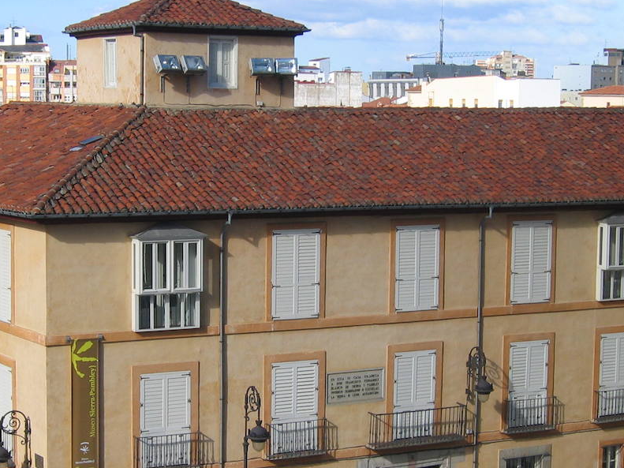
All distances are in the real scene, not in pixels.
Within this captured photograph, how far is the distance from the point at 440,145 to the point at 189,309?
939 cm

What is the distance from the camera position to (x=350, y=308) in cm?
3397

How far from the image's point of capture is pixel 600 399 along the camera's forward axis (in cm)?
3751

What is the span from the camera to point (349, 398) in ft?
112

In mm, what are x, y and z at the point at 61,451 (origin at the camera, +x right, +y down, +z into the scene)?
(-5684, 4932, 30646)

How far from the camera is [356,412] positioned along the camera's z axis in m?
34.2

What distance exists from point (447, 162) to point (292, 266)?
5.88m

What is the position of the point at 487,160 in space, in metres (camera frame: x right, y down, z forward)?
(4.74, -1.98, 37.03)

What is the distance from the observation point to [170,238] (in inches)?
1226

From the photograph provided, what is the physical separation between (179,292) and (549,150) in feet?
41.3

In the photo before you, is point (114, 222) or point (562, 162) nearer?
point (114, 222)

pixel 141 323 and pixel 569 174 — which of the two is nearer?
pixel 141 323

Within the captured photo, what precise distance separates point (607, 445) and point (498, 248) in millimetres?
6788

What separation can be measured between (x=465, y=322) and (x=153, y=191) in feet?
30.2

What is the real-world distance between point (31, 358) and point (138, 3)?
477 inches

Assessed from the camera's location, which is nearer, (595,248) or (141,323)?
(141,323)

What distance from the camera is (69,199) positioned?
99.3ft

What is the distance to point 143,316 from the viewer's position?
31.2 m

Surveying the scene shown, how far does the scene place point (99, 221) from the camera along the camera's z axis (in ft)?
100

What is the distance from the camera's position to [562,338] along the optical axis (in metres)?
36.8

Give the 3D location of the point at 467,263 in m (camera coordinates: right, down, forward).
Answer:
(4.01, 0.78, 35.36)
